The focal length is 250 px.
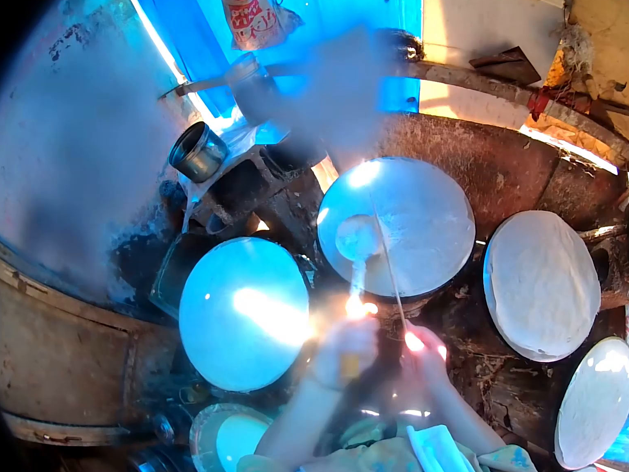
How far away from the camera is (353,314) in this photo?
0.35 meters

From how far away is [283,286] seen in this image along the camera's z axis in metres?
0.54

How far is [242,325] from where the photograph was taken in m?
0.52

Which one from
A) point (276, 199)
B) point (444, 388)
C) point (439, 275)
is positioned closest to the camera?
point (444, 388)

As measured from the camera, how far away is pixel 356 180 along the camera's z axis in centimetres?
61.3

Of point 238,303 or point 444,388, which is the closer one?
point 444,388

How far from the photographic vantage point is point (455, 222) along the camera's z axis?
50.0cm

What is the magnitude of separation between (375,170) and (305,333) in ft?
1.39

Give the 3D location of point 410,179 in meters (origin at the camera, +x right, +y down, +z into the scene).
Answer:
(0.227, -0.139, 0.567)

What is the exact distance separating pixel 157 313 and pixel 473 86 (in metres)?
1.36

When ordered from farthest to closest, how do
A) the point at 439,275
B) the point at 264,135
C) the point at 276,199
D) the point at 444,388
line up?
the point at 276,199, the point at 264,135, the point at 439,275, the point at 444,388

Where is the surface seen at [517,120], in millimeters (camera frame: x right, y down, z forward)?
(537, -332, 466)

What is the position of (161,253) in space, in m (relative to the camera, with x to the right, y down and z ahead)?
(-0.668, 0.064, 0.945)

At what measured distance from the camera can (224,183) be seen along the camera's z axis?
2.287ft

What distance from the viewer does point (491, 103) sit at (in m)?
0.47

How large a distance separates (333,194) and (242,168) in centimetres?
28.5

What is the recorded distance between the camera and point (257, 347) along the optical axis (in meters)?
0.49

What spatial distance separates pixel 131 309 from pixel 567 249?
1.44 meters

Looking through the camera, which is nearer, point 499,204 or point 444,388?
point 444,388

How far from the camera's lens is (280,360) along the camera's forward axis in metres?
0.48

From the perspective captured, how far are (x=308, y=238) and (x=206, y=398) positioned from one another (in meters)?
1.09

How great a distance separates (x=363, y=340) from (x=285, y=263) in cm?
29.1
